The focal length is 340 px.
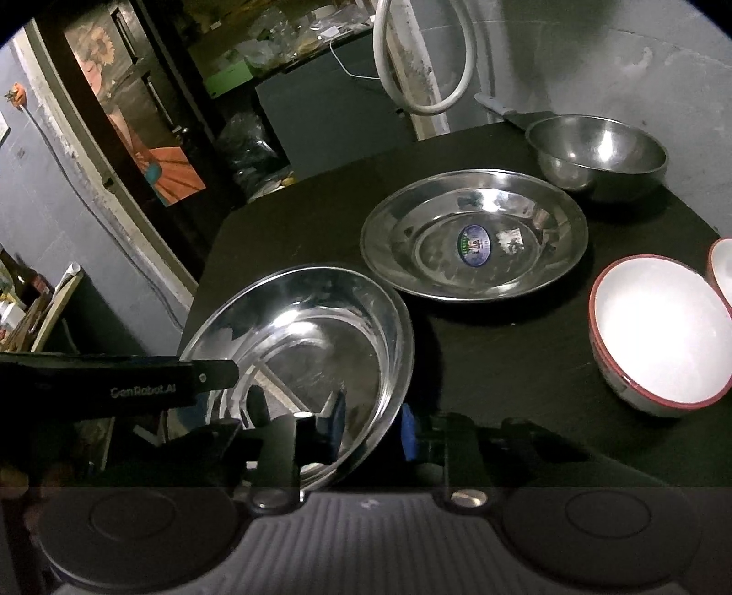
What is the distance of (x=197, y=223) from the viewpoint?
4.786ft

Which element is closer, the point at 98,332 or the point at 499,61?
the point at 499,61

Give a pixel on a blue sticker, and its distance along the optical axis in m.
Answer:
(474, 237), 0.227 m

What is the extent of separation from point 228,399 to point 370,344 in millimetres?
92

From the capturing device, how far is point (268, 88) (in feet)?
2.547

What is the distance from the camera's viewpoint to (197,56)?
117.9 cm

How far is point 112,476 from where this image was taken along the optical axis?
5.0 cm

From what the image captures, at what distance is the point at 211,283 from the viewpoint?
31.8cm

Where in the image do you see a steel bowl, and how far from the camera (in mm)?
(597, 151), 215 mm

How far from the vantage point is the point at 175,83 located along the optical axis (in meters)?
0.971

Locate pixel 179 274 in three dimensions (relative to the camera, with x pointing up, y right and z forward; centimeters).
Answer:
(11.1, -50.3, 79.5)

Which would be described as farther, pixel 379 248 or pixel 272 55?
pixel 272 55

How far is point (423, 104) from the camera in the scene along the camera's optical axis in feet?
1.835

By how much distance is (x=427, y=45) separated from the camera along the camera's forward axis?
45.8cm

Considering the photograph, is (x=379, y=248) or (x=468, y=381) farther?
(x=379, y=248)

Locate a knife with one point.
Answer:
(497,110)

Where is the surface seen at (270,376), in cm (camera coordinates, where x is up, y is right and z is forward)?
(-3.6, -5.9, 19.6)

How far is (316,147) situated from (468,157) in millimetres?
747

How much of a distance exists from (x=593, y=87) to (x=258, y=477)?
1.373 ft

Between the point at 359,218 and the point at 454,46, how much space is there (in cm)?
44.0
